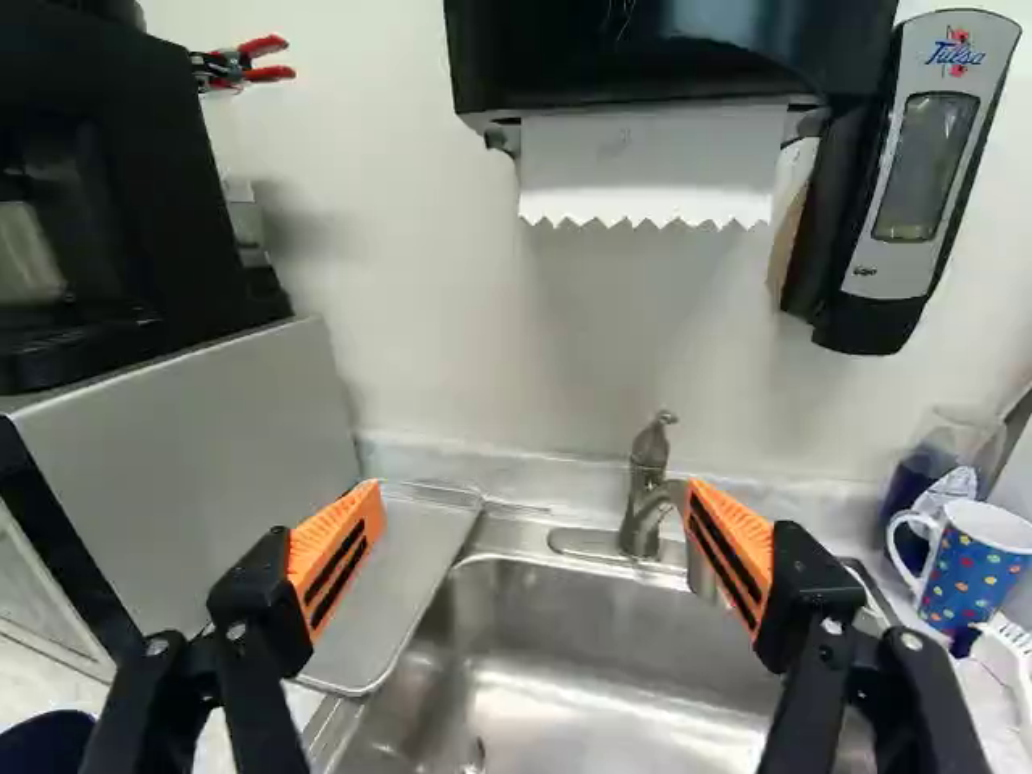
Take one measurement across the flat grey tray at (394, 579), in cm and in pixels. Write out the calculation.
True size ≈ 29.9 cm
Endpoints: (342, 696), (430, 502)
Size in pixels = √((430 − 342)² + (696 − 502)²) = 213 px
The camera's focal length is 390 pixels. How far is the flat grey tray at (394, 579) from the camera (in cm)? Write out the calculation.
Distance from the camera = focal length × true size / size in pixels = 390 × 29.9 / 213 = 54.7 cm
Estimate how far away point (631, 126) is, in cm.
29.4
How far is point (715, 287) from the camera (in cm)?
50.0
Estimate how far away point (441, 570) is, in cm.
54.0
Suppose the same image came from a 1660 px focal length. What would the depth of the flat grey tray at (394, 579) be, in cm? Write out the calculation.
Distance from the camera = focal length × true size / size in pixels = 1660 × 29.9 / 213 = 233.0 cm
